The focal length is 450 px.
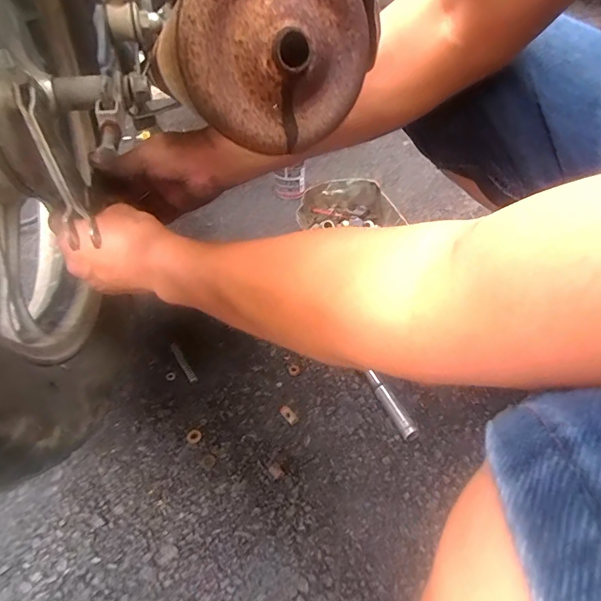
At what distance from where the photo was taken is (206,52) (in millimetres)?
221

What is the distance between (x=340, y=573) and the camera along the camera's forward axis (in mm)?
406

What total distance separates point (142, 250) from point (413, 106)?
0.815 ft

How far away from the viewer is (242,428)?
1.694 ft

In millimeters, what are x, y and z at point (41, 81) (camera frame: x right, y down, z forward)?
(-198, -168, 345)

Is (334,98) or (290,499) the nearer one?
(334,98)

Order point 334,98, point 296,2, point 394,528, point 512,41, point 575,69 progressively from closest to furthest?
1. point 296,2
2. point 334,98
3. point 512,41
4. point 575,69
5. point 394,528

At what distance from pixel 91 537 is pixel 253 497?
0.16 m

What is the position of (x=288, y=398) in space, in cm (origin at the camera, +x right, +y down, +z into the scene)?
(-1.4, 11.9, 54.5)

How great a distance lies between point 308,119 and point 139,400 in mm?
421

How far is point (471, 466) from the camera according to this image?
471 millimetres

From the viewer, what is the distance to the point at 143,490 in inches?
18.36

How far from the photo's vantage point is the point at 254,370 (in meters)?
0.58

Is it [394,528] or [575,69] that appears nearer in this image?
[575,69]

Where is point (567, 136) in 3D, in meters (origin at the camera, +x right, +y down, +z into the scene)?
(0.217, -0.133, 0.366)

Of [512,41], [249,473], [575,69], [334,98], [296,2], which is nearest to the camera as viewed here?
[296,2]

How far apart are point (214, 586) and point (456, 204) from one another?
2.410ft

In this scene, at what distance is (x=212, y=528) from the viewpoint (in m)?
0.44

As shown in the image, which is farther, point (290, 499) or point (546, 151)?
point (290, 499)

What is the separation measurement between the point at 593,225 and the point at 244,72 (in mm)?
180

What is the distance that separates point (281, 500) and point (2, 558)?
263 millimetres

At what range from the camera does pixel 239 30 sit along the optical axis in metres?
0.23

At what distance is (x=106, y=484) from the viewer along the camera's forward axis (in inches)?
18.57
